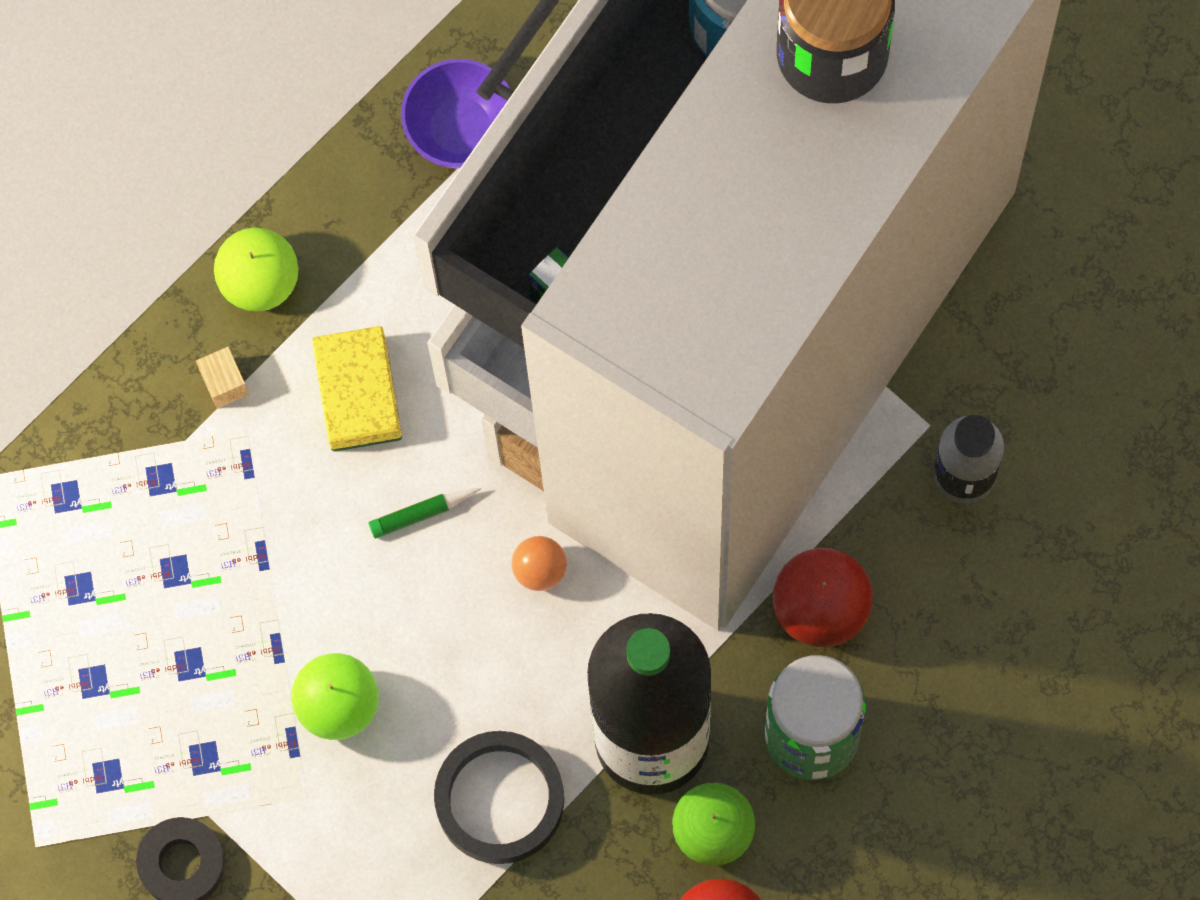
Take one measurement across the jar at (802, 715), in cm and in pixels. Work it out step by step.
Physical span ≈ 7.0 cm
Endpoints: (767, 711), (862, 724)
Span in the image = sqrt((862 - 767)^2 + (724 - 711)^2) = 96 px
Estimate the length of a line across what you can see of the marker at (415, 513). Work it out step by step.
Physical span ≈ 9.2 cm
Endpoints: (371, 530), (481, 488)
Span in the image = sqrt((481 - 371)^2 + (530 - 488)^2) = 118 px
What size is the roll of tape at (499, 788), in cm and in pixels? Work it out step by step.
Physical span ≈ 10.1 cm
Endpoints: (499, 731), (499, 863)
Span in the image = 863 - 731 = 132 px
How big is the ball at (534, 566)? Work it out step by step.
Physical span ≈ 4.1 cm
Endpoints: (519, 582), (557, 544)
Span in the image = sqrt((557 - 519)^2 + (582 - 544)^2) = 54 px
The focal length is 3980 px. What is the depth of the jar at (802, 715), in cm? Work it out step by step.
Distance from the camera = focal length * physical span / span in the image = 3980 * 7.0 / 96 = 290.2 cm
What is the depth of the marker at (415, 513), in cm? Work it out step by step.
Distance from the camera = focal length * physical span / span in the image = 3980 * 9.2 / 118 = 310.3 cm
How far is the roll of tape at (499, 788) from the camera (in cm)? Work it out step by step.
Distance from the camera = focal length * physical span / span in the image = 3980 * 10.1 / 132 = 304.5 cm
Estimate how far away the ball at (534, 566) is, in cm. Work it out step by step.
Distance from the camera = focal length * physical span / span in the image = 3980 * 4.1 / 54 = 302.2 cm
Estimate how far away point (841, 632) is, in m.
3.011
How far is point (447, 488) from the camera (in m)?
3.100
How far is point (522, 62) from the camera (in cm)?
319.4
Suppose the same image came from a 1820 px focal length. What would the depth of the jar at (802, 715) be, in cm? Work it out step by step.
Distance from the camera = focal length * physical span / span in the image = 1820 * 7.0 / 96 = 132.7 cm
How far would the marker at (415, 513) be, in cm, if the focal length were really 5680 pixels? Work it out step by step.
Distance from the camera = focal length * physical span / span in the image = 5680 * 9.2 / 118 = 442.8 cm
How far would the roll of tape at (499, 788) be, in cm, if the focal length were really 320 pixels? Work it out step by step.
Distance from the camera = focal length * physical span / span in the image = 320 * 10.1 / 132 = 24.5 cm
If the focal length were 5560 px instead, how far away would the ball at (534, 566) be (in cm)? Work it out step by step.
Distance from the camera = focal length * physical span / span in the image = 5560 * 4.1 / 54 = 422.1 cm
